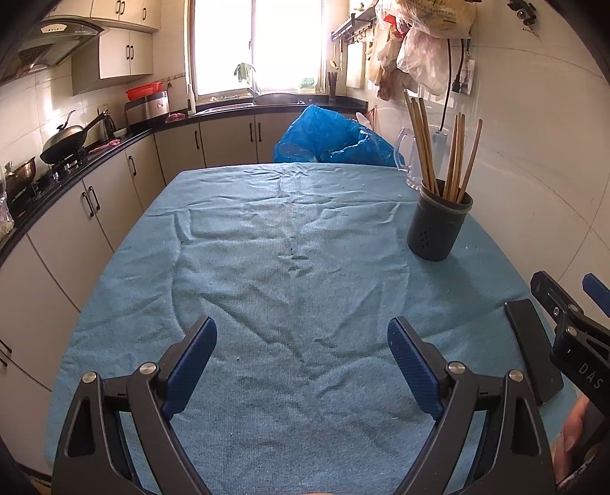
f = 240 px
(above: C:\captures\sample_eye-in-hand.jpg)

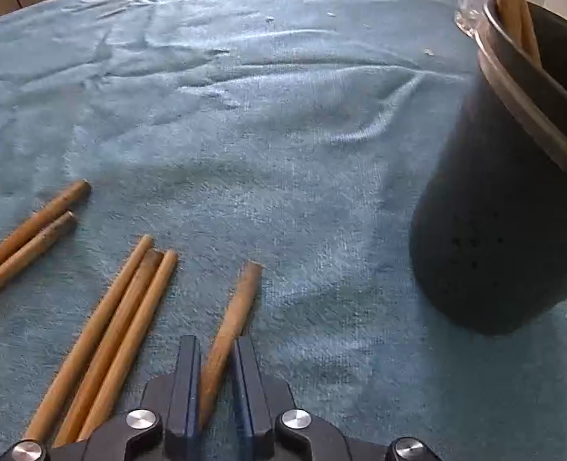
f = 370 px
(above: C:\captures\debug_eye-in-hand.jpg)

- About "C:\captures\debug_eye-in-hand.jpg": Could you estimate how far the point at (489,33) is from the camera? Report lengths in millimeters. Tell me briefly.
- It's about 77 mm away.
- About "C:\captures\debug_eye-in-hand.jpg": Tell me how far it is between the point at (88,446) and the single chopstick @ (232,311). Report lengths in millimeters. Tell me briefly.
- About 76 mm, straight-line.
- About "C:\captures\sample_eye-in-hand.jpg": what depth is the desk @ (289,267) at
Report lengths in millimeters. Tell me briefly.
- The desk @ (289,267) sits about 296 mm away.
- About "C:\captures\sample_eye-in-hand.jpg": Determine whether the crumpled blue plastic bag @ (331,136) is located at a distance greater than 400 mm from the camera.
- yep
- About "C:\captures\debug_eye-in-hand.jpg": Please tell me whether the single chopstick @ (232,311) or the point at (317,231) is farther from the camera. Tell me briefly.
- It would be the point at (317,231).
